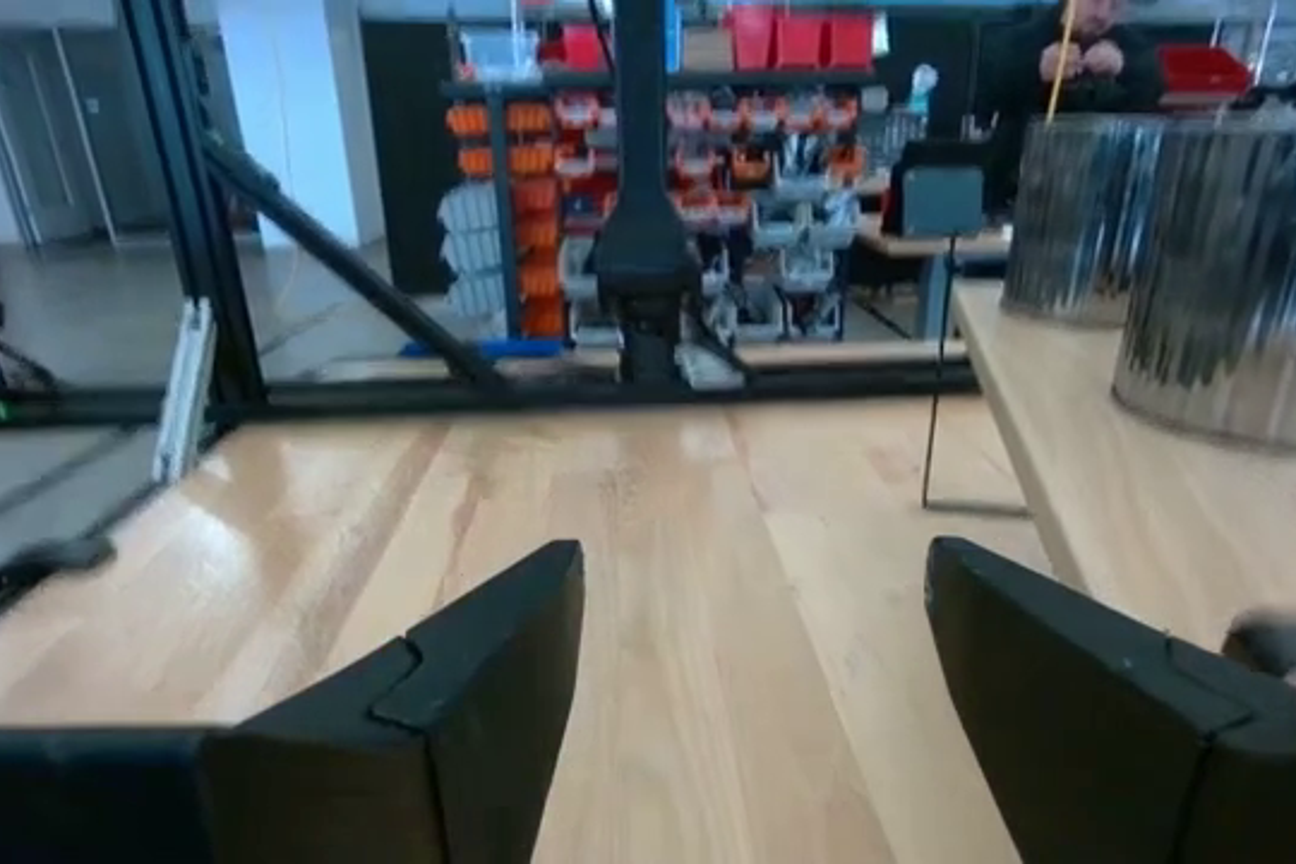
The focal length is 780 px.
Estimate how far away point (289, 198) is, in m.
0.61
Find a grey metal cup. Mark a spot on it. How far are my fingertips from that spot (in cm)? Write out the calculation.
Where the fingertips would meet: at (750, 567), depth ~ 10.9 cm
Grey metal cup: at (1280, 188), depth ~ 20.2 cm
Forward = object depth - fingertip depth = 20.2 - 10.9 = 9.3 cm
Right of the fingertips ~ 14.9 cm
Down from the fingertips ~ -8.3 cm
Distance = sqrt(forward**2 + right**2 + down**2) = sqrt(9.3**2 + 14.9**2 + (-8.3)**2) = 19.4 cm
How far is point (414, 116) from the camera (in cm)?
334.1
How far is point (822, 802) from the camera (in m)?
0.29
